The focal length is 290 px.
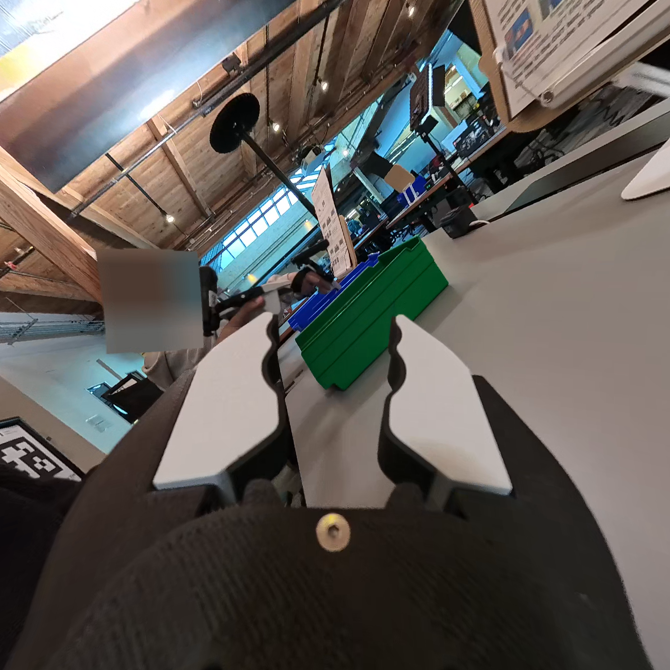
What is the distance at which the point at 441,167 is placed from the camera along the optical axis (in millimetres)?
2700

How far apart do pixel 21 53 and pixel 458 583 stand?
279.4cm

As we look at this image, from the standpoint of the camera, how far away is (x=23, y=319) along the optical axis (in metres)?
3.815

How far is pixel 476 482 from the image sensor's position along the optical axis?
0.063m

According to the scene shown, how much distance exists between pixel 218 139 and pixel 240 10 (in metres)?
1.081

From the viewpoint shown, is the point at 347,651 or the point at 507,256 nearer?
the point at 347,651

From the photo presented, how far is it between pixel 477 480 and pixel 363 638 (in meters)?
0.037

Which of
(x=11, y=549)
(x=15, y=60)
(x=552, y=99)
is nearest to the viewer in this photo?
(x=11, y=549)

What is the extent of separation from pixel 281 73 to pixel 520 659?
6044 mm

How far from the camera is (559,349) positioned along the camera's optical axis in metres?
0.228

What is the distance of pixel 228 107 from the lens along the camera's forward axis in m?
1.665

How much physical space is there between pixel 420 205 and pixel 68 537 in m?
3.133

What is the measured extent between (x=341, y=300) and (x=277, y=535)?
629mm

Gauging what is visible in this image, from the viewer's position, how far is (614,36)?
0.710 ft

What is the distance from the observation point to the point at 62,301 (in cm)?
474.7

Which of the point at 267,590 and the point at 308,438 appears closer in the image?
the point at 267,590

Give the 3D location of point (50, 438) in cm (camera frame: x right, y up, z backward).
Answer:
(-312.9, -112.9, -320.1)

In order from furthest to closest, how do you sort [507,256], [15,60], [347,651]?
[15,60] → [507,256] → [347,651]

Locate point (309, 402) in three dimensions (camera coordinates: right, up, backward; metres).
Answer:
(-0.052, -0.136, -0.585)

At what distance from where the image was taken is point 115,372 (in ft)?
16.263

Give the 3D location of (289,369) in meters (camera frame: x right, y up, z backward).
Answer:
(-0.166, -0.124, -1.061)

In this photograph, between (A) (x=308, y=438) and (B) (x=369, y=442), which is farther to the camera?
(A) (x=308, y=438)

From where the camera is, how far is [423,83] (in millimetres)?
1728
